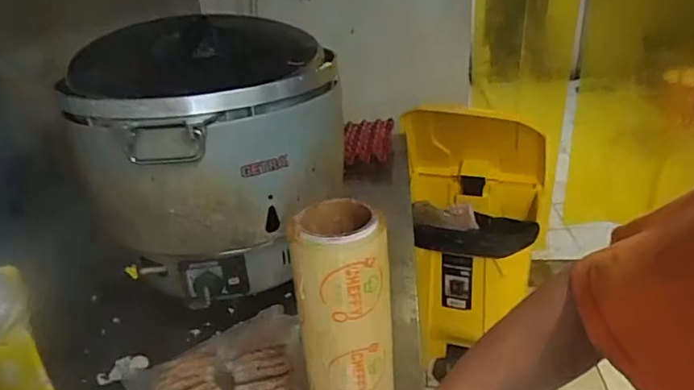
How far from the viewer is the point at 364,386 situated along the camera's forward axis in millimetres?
573

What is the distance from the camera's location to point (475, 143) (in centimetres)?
158.5

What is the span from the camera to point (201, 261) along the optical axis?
2.656 feet

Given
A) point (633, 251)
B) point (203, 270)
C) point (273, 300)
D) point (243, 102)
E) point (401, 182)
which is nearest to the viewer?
point (633, 251)

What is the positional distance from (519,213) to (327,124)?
1.043 meters

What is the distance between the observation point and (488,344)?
447 millimetres

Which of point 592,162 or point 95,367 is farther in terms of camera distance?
point 592,162

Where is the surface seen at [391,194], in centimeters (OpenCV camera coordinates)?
(11.8, -0.1, 135.8)

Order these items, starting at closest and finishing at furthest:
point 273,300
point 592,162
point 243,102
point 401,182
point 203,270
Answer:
point 243,102 → point 203,270 → point 273,300 → point 401,182 → point 592,162

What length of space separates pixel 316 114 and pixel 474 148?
944 millimetres

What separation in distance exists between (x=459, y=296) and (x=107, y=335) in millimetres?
1039

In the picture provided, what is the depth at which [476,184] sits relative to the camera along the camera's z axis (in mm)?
1654

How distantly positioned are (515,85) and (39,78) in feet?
6.157

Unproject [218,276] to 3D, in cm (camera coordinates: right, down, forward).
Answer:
(-20.5, 13.0, 81.2)

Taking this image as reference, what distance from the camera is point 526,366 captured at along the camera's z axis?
420 millimetres

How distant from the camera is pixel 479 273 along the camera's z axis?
4.978 feet

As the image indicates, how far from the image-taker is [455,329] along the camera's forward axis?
64.57 inches

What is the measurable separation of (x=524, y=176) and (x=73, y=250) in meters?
1.312

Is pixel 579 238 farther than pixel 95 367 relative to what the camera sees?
Yes

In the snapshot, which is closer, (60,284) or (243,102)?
(243,102)

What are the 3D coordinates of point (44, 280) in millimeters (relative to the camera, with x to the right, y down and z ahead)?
(-530, 149, 890)

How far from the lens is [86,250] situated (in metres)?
0.948

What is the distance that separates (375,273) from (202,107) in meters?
0.335
